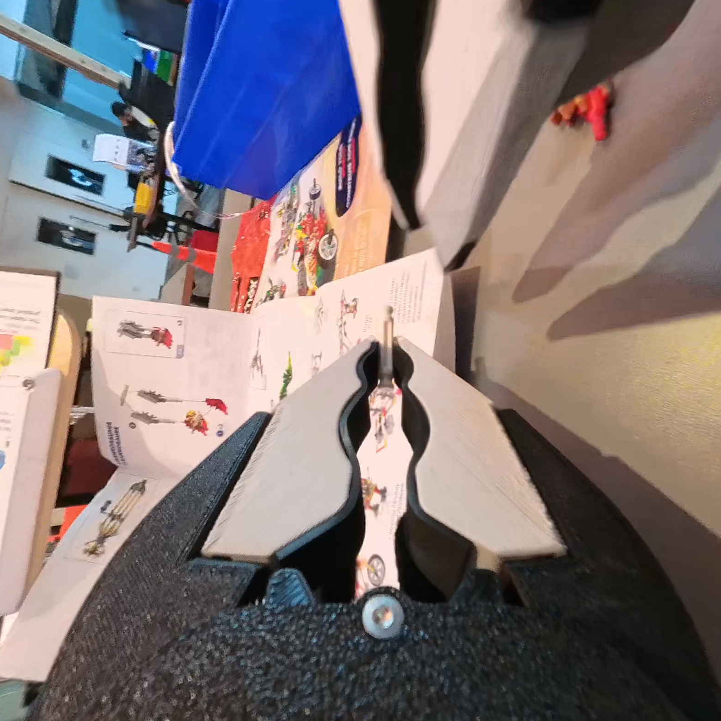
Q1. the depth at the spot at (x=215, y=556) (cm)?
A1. around 6.4 centimetres

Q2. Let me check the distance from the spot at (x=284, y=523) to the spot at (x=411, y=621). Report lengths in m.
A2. around 0.029 metres

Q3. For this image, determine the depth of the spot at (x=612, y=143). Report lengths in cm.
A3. around 13.1 centimetres

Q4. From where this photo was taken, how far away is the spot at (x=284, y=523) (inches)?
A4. around 2.7 inches

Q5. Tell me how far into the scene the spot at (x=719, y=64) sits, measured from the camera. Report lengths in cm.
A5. around 10.8 centimetres

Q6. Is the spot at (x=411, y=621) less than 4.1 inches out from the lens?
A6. yes

